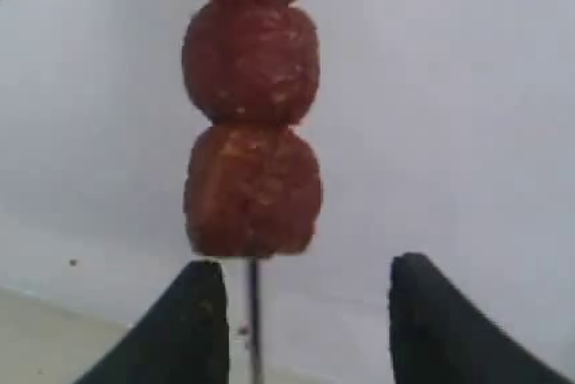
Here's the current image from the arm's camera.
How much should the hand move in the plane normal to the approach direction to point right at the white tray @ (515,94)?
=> The gripper should go 1.7 inches right and 1.3 inches up.
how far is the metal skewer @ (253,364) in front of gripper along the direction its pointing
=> Estimated 1.6 inches.
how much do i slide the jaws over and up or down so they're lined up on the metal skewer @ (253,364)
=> Go 0.5 inches left and 1.8 inches down.
